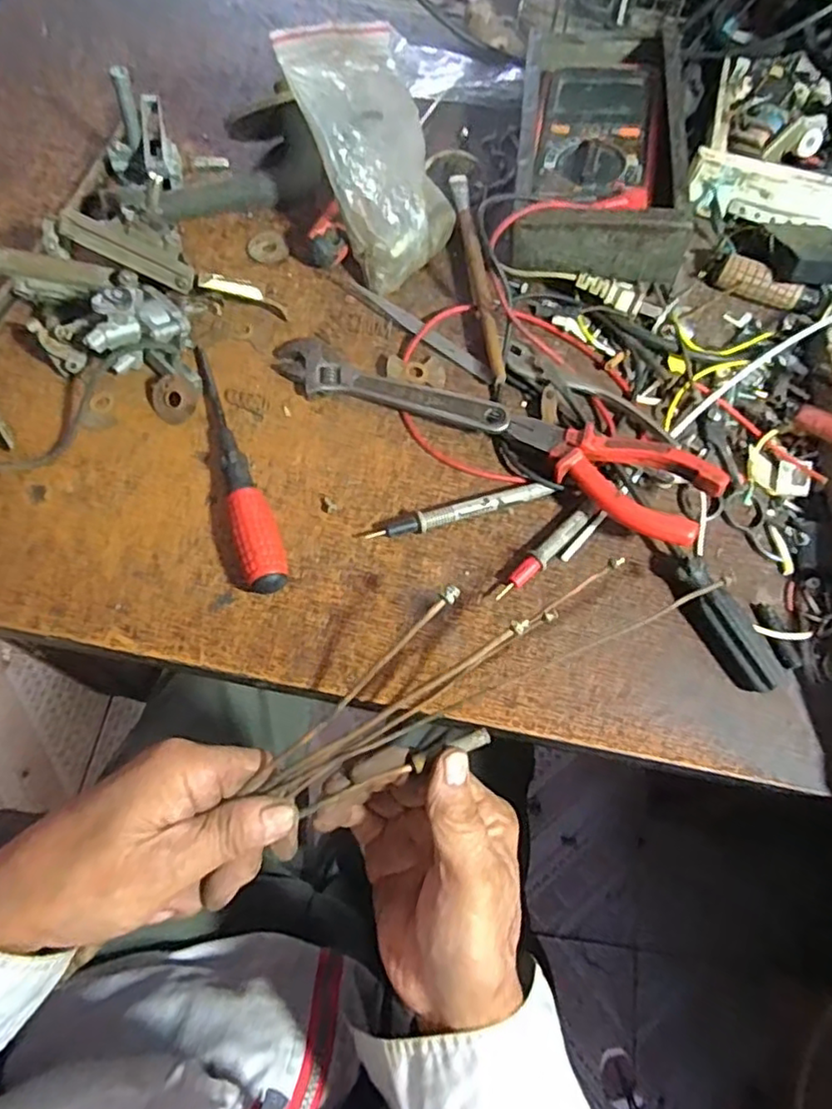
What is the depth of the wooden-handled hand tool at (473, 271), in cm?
42.4
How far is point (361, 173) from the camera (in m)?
0.390
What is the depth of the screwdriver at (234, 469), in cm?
35.7
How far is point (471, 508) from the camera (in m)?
0.355
